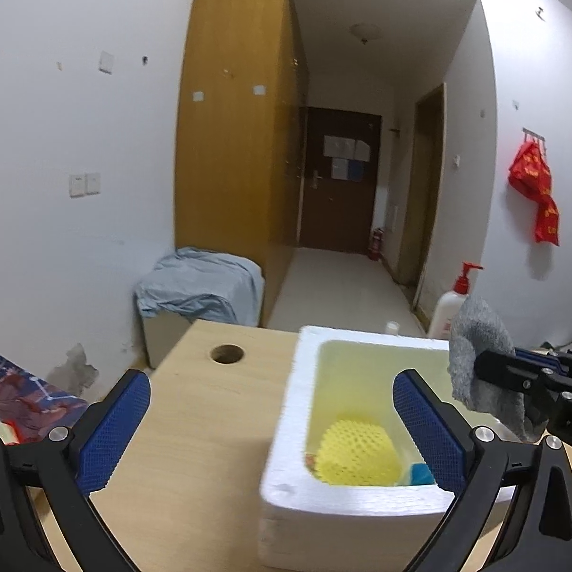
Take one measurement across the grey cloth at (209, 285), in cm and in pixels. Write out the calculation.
Actual size ≈ 68.8 cm
Endpoints: (140, 280), (263, 290)
Apparent size = √((263 - 140)² + (290 - 280)²) = 123 px
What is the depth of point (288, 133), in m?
2.032
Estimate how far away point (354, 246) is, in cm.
409.2
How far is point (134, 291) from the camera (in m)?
1.370
